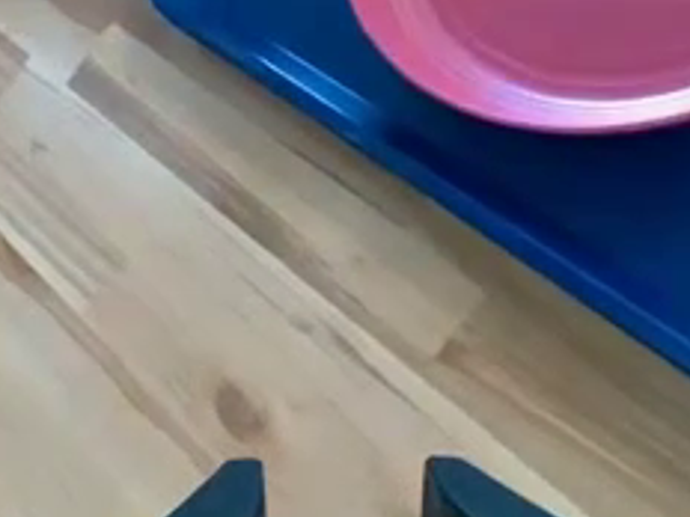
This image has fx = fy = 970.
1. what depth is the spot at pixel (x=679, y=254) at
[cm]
37.6 cm
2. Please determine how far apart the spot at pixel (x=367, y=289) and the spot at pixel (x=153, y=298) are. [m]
0.116 m
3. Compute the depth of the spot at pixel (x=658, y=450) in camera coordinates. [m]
0.357 m
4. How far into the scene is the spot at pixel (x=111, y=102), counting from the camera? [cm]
52.9 cm
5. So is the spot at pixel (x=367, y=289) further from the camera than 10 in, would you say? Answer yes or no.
yes
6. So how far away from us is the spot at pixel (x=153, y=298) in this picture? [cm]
47.5 cm
